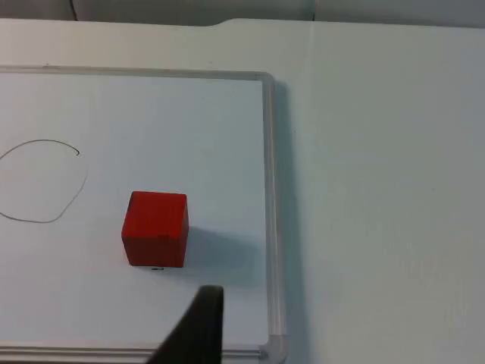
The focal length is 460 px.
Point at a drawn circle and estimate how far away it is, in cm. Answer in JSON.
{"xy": [42, 183], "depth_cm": 49.1}
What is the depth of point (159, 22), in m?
0.792
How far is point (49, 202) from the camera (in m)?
0.475
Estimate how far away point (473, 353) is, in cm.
38.9
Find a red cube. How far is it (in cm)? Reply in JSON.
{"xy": [155, 227], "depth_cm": 39.7}
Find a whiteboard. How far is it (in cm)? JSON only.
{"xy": [267, 190], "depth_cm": 49.8}
